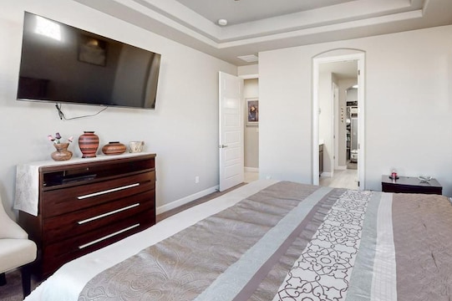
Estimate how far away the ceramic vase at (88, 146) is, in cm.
251.2
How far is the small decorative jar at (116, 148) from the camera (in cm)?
275.8
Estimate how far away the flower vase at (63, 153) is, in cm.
230.5
